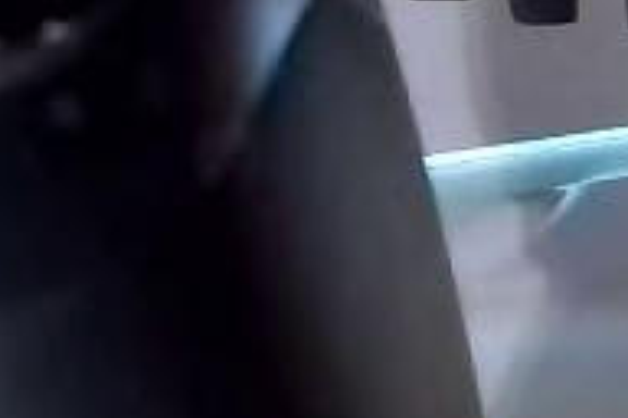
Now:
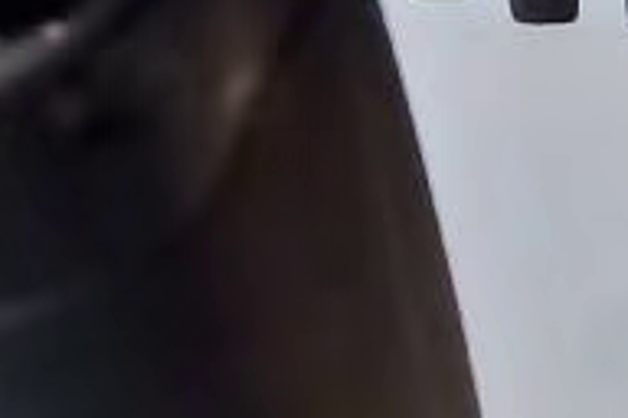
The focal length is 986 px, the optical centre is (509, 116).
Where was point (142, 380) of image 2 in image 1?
on the gripper
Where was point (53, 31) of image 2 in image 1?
on the gripper
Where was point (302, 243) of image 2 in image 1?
on the gripper
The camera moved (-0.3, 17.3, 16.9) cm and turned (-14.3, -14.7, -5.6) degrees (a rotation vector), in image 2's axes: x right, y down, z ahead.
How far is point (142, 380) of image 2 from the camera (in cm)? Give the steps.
Match in image 1: it moves with the camera, so can't triangulate
Estimated depth ~ 5.0 cm
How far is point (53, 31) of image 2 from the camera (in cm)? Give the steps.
Match in image 1: it moves with the camera, so can't triangulate
Estimated depth ~ 4.6 cm
